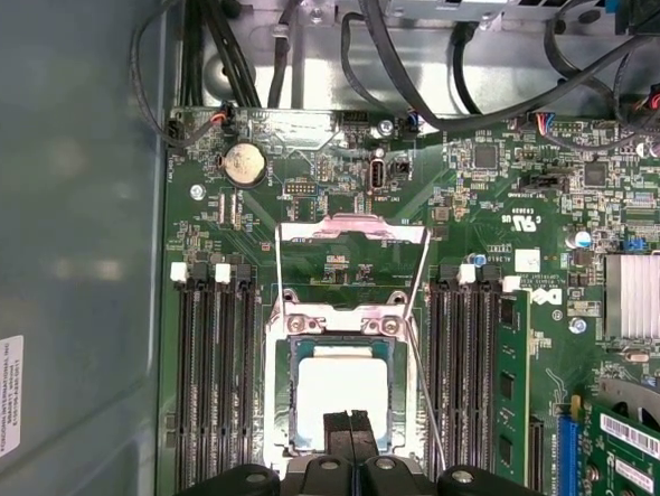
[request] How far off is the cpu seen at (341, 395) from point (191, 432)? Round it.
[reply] 8 cm
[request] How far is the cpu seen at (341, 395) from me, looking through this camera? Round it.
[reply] 21 cm
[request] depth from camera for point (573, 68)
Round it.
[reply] 22 cm
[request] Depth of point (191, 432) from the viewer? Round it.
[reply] 21 cm
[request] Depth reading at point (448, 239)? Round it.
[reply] 23 cm
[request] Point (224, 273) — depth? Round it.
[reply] 20 cm
